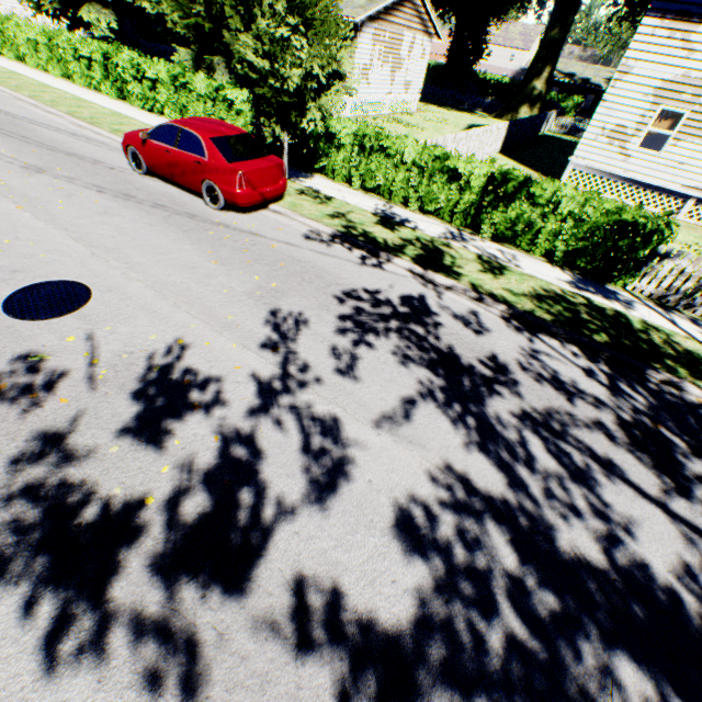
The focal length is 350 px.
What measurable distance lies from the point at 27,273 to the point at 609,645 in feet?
30.4

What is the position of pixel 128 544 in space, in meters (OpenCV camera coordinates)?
(-2.07, 1.80, 3.27)

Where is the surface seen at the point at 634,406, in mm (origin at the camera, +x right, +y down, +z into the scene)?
(4705, 919, 5824)

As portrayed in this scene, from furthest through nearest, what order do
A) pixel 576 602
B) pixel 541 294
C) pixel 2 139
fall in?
pixel 2 139 → pixel 541 294 → pixel 576 602

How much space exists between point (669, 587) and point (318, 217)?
9.30 meters

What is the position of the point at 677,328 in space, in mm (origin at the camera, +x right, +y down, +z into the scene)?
(7278, -501, 7828)

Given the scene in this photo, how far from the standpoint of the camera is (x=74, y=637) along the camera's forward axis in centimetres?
275

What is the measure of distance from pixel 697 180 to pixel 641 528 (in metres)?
17.4

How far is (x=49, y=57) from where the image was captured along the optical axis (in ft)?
55.5

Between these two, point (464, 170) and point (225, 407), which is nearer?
point (225, 407)

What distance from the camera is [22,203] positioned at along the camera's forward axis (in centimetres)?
772

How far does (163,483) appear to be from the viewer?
3.73m

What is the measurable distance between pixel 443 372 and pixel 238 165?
680 centimetres

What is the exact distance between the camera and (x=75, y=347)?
16.2 feet

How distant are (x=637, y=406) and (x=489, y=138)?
1674cm

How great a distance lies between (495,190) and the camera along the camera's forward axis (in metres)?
9.41

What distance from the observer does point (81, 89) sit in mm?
16203

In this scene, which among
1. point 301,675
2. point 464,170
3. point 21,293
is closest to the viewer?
point 301,675

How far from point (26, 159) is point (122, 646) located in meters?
12.3

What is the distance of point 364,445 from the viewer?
4449mm

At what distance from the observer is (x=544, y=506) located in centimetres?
421

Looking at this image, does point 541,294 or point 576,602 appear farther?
point 541,294
